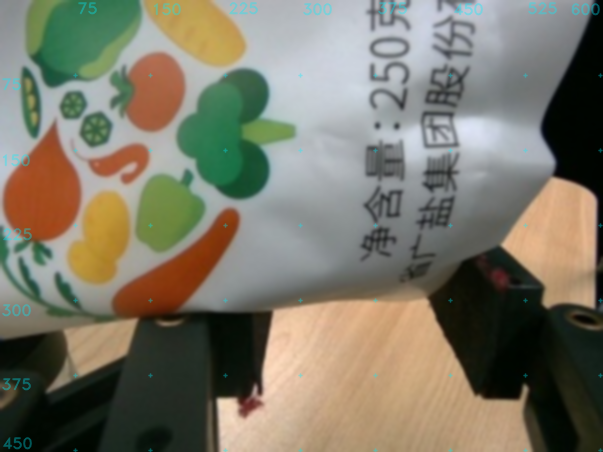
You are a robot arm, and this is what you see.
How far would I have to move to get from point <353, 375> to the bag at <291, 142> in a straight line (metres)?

Approx. 0.151 metres.

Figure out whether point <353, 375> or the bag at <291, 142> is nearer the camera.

The bag at <291, 142>.

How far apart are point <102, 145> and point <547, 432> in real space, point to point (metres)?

Approx. 0.084 metres.

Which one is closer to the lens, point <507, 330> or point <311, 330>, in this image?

Point <507, 330>.

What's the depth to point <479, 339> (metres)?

Approx. 0.077 metres.

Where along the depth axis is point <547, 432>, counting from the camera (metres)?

Approx. 0.066 metres.

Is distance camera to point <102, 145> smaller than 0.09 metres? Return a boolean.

True

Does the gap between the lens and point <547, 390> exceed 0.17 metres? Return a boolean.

False

